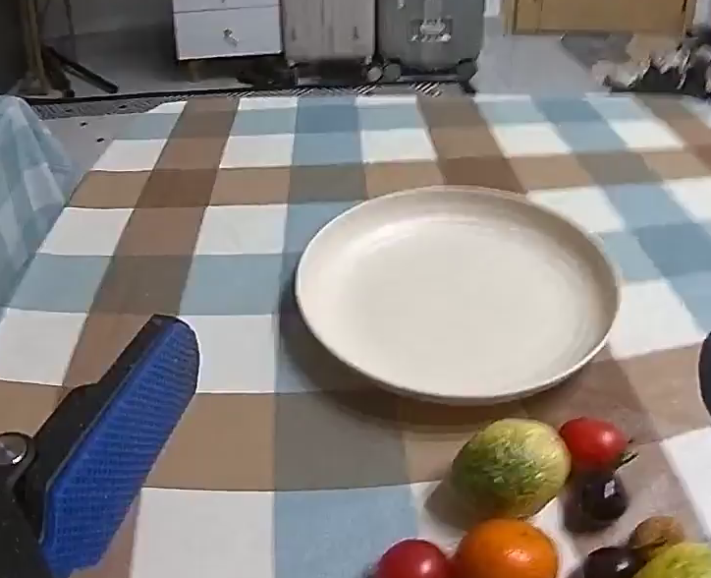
<question>What depth would a depth sensor at the camera report for the point at 623,366? Report lengths in centimeters. Just the number.</question>
<answer>33.3</answer>
<question>What's the depth of the point at 395,574 in this frame? Report lengths in centimeters. Just the number.</question>
<answer>22.5</answer>
<question>Could you estimate how far the point at 1,97 is from the camera? Report lengths in centimeters. Just the number.</question>
<answer>91.4</answer>
